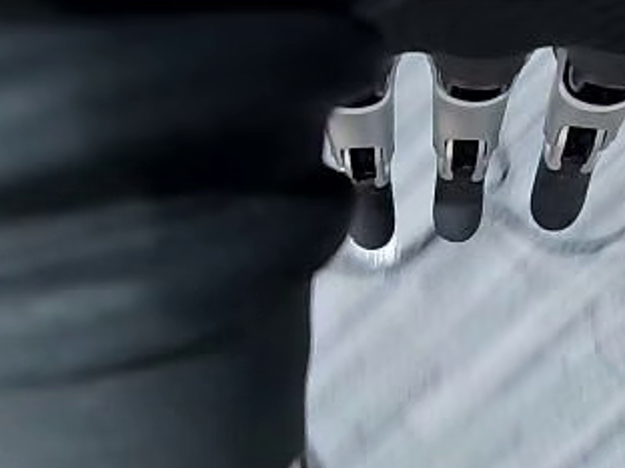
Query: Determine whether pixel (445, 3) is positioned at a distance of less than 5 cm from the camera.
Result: No.
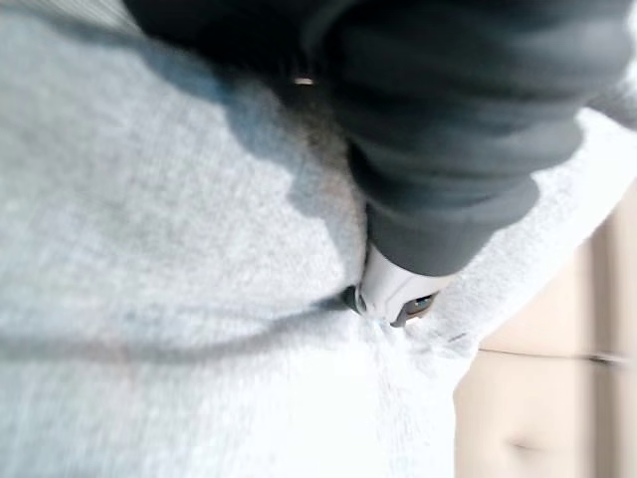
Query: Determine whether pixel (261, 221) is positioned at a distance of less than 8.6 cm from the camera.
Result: Yes.
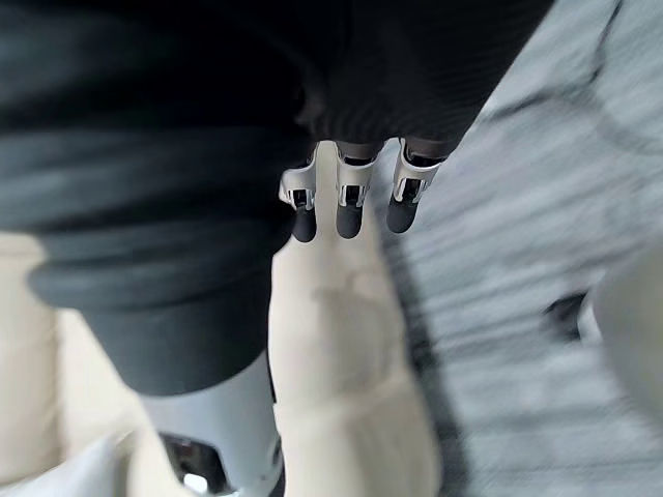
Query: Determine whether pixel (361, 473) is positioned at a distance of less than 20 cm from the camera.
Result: No.
